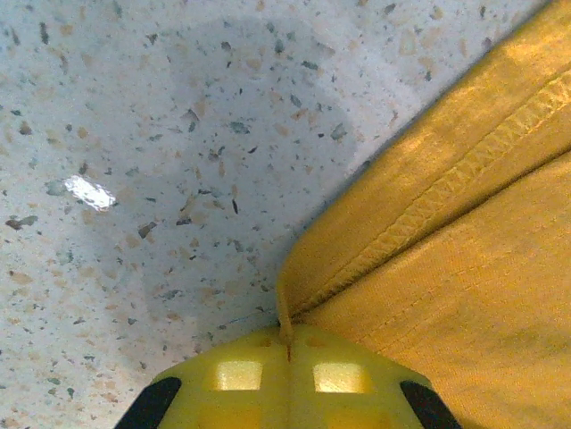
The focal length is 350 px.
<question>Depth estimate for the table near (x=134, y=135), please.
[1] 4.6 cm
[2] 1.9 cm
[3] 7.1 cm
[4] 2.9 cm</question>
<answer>3</answer>
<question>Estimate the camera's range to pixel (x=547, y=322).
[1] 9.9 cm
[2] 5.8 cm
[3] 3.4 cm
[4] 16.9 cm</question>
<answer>1</answer>
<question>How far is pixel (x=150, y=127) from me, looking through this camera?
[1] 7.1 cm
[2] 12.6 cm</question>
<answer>1</answer>
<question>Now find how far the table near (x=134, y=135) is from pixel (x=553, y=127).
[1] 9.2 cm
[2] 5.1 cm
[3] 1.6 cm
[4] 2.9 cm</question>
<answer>1</answer>
